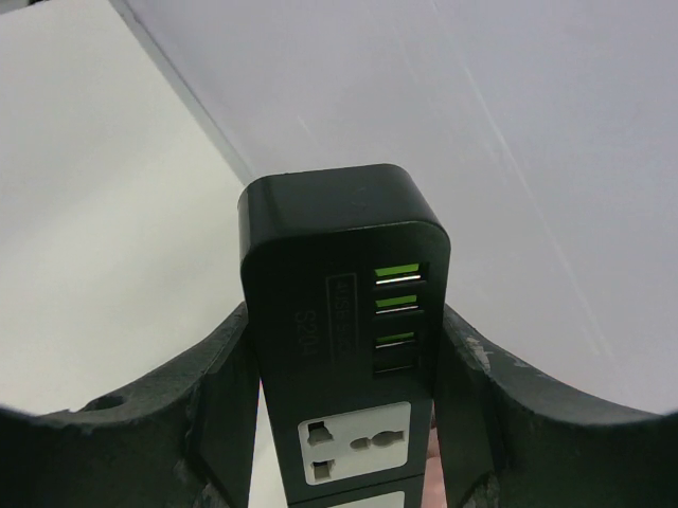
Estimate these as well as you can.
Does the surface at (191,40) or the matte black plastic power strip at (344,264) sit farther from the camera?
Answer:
The surface at (191,40).
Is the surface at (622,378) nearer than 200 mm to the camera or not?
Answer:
No.
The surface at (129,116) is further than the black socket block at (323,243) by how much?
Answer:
~283 mm.
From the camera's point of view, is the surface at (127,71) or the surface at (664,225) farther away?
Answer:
The surface at (127,71).
